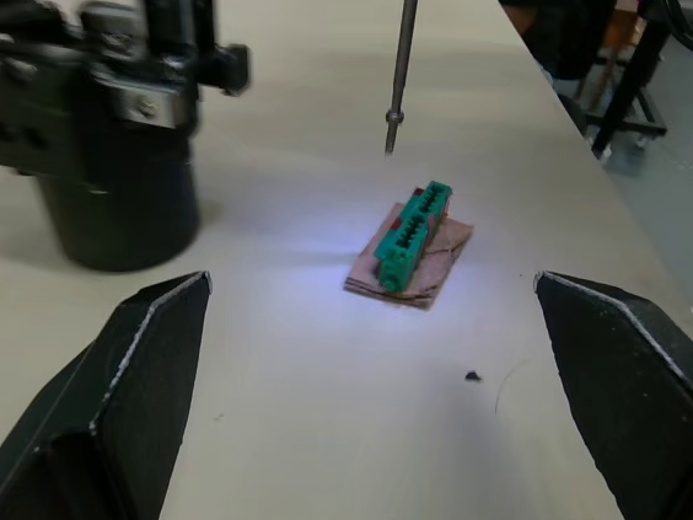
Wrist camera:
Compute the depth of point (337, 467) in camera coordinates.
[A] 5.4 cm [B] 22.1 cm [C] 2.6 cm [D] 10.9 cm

[D] 10.9 cm

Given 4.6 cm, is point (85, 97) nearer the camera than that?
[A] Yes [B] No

[B] No

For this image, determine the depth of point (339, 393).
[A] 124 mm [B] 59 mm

[A] 124 mm

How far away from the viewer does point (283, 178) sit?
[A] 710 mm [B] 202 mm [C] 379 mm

[B] 202 mm

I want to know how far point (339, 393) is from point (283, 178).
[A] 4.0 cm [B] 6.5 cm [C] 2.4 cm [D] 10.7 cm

[D] 10.7 cm

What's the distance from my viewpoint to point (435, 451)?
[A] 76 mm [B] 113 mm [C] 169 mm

[B] 113 mm

